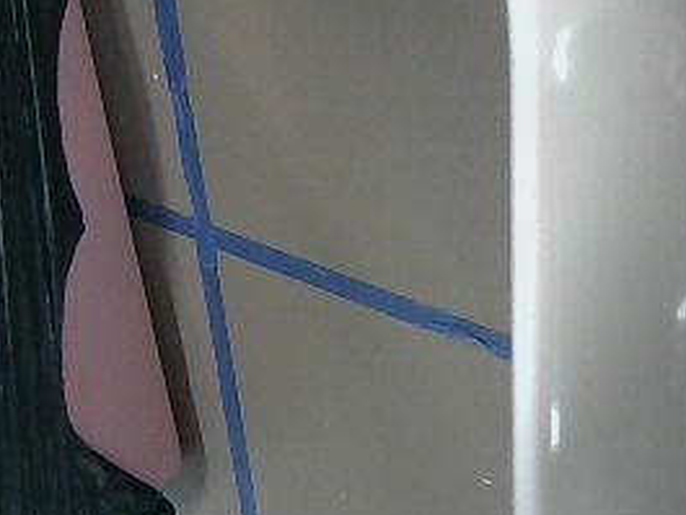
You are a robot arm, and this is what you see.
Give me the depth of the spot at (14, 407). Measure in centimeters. 44.1 cm
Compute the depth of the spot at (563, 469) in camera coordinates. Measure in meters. 0.130 m
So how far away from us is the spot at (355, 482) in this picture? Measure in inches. 17.7 in
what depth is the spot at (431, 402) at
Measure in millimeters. 399 mm
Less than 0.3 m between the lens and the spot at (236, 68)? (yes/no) no
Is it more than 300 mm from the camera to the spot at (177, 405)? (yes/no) yes
